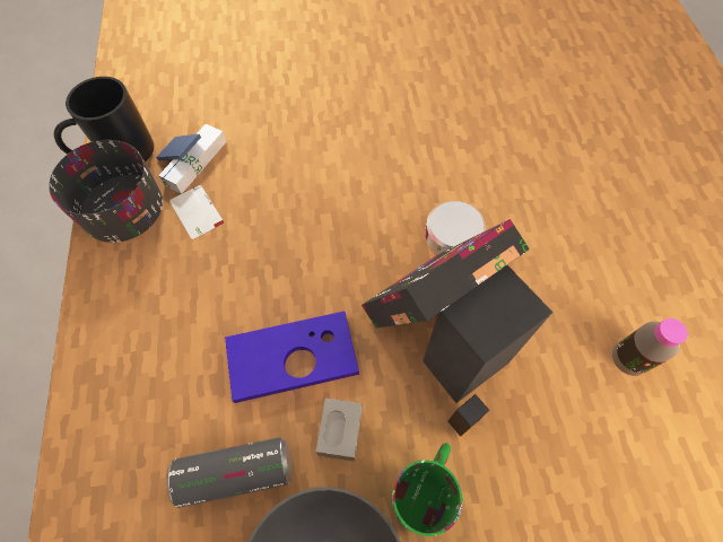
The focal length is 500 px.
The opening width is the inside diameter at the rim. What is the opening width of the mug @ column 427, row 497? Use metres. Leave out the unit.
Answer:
0.066
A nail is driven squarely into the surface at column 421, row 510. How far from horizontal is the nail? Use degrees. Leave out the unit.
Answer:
90
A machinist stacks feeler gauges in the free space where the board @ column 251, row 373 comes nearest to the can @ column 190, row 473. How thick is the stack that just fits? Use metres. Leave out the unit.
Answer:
0.059
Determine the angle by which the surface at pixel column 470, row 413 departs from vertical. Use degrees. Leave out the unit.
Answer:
89
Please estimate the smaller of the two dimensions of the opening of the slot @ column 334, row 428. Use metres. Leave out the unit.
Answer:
0.023
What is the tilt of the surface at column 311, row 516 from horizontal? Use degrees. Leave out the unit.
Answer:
45
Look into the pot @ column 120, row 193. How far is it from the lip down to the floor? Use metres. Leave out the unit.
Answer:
0.078
